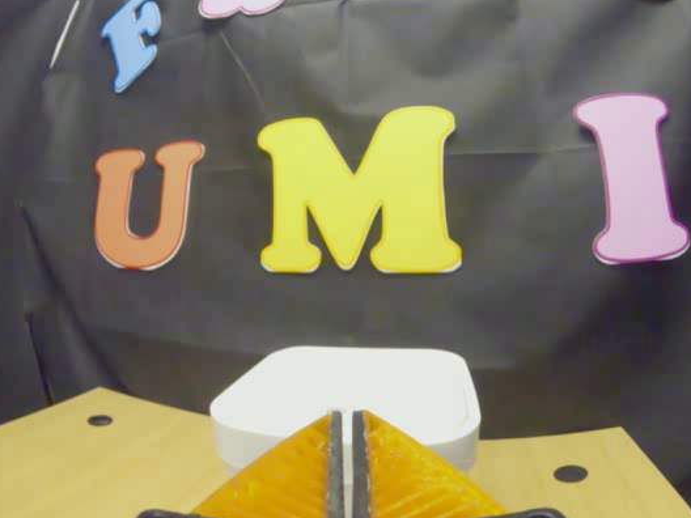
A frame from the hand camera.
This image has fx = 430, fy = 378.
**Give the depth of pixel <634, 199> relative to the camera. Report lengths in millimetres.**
517 mm.

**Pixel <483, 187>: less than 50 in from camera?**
Yes.

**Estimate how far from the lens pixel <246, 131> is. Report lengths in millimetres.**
756 mm.

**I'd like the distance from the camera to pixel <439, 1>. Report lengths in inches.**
24.6 in.

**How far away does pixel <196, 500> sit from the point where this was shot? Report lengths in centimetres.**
49.8 cm.

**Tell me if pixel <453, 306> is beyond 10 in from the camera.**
Yes.

